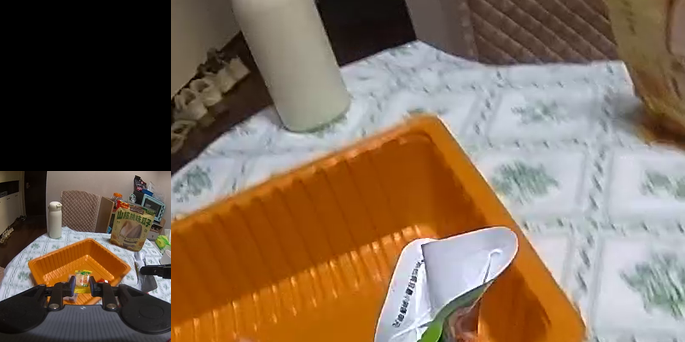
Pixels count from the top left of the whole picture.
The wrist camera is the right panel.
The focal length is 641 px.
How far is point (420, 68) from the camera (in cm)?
60.1
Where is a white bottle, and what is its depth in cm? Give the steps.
Position in the image: (283, 36)
Endpoints: (246, 43), (319, 12)
Size in the image = √((319 - 246)² + (43 - 12)²) = 79 px
Actual size ≈ 6.7 cm
Depth = focal length · actual size / size in the image = 641 · 6.7 / 79 = 54.4 cm
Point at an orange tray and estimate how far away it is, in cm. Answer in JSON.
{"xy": [283, 249], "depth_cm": 41.8}
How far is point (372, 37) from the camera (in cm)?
245.2
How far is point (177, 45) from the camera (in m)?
2.364
